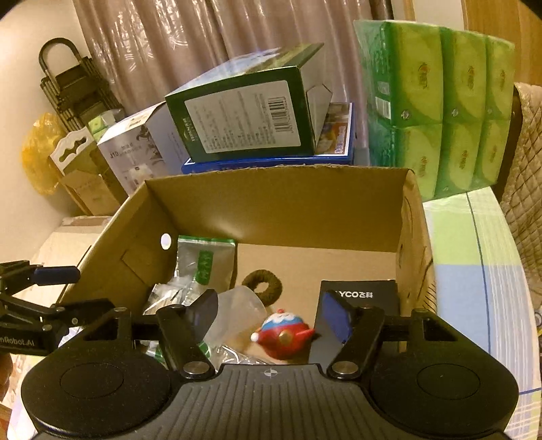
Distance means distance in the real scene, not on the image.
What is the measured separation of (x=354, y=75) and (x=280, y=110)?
1032 millimetres

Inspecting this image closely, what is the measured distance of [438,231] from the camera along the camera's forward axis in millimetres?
298

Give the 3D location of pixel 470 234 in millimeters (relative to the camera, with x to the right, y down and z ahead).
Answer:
(283, -1, 278)

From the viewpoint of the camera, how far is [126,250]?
0.290 meters

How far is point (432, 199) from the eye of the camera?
0.335 m

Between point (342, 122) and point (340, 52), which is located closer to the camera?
point (342, 122)

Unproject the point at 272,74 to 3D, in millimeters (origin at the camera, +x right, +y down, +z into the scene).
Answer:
(2, -183, 248)

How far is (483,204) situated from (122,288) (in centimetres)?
55.0

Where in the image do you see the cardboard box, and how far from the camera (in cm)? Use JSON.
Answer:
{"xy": [278, 200], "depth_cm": 28.1}

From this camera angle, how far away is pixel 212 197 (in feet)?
1.008

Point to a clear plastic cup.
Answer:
(237, 313)

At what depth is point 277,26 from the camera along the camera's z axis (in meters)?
0.925

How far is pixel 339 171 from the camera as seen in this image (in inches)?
9.06

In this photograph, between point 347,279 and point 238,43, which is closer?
point 347,279

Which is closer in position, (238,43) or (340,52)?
(340,52)

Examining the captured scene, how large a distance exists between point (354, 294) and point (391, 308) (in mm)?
40

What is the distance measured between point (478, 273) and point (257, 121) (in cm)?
34.8

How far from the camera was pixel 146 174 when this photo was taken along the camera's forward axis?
456 mm

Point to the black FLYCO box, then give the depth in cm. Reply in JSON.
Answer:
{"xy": [359, 298], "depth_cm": 22.3}

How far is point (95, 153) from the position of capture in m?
0.889
